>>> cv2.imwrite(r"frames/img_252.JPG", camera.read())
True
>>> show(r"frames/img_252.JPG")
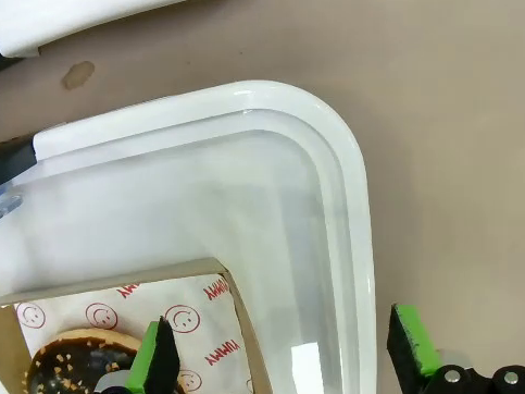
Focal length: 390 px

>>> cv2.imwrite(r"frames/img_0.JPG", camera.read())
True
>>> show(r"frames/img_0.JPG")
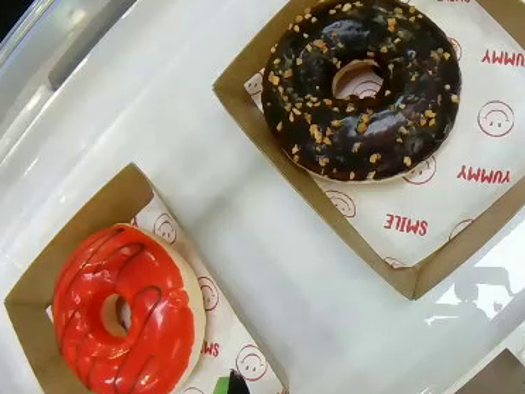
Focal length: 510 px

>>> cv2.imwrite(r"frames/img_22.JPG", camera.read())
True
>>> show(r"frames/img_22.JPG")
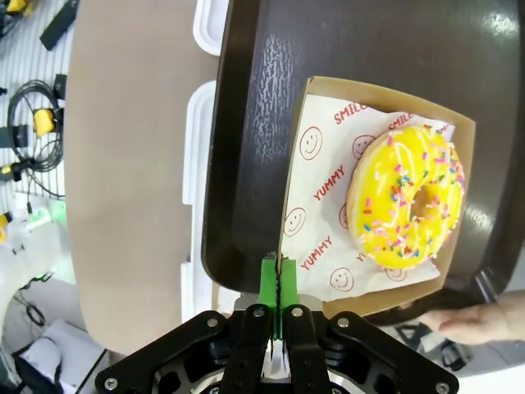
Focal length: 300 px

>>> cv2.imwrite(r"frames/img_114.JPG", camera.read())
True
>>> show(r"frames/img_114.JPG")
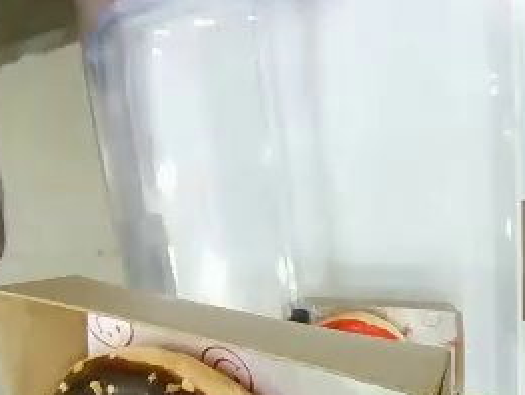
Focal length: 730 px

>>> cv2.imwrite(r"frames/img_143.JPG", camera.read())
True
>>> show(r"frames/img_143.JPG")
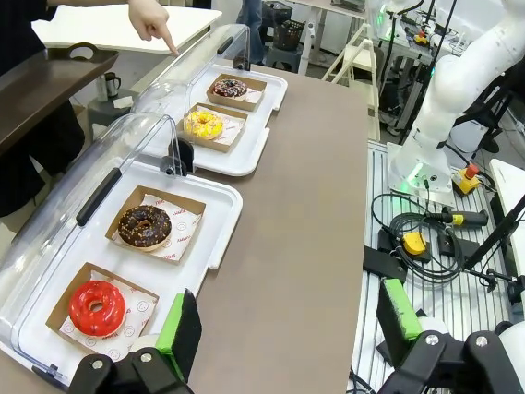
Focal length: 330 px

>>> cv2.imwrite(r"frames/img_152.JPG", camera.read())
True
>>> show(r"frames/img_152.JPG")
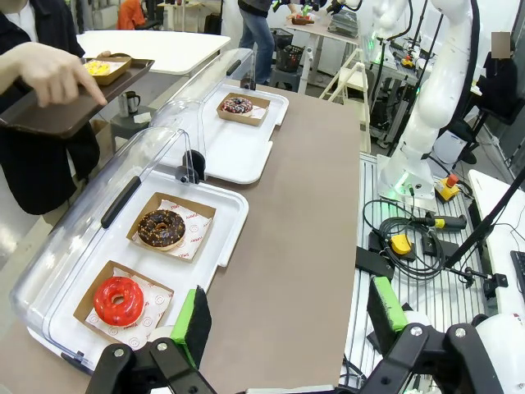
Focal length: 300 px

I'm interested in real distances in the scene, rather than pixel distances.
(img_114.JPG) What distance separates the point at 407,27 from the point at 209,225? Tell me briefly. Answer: I'd say 22.1 cm.
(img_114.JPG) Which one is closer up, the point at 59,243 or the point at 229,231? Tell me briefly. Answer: Should be the point at 229,231.
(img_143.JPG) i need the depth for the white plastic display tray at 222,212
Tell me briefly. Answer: Its depth is about 62.2 cm.
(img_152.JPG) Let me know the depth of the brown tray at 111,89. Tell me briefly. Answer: It's 59.9 cm away.
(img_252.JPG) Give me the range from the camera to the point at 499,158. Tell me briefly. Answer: About 18.7 cm.
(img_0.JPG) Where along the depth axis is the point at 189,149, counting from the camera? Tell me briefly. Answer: Around 28.1 cm.
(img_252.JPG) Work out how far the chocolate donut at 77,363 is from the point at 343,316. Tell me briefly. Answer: Somewhere around 13.4 cm.
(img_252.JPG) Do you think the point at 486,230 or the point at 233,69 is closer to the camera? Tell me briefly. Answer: The point at 233,69 is closer.
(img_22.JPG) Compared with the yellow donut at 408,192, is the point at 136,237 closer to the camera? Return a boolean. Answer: False
